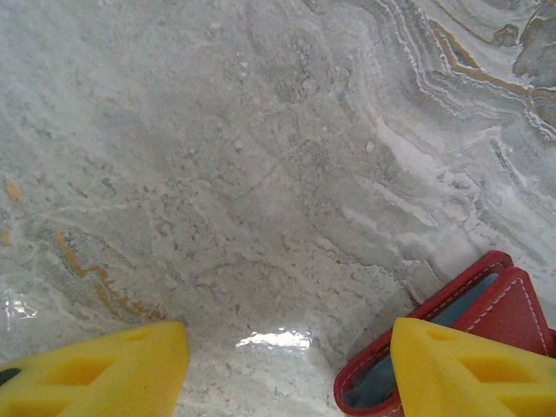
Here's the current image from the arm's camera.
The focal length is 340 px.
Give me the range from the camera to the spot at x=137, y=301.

Around 9 centimeters.

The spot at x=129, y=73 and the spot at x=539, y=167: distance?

Around 13 centimeters.

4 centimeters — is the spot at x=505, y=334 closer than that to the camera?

No.

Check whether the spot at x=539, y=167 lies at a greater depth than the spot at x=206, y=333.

Yes.

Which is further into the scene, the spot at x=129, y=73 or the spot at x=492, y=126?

The spot at x=492, y=126.

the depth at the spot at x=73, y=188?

Around 8 centimeters.

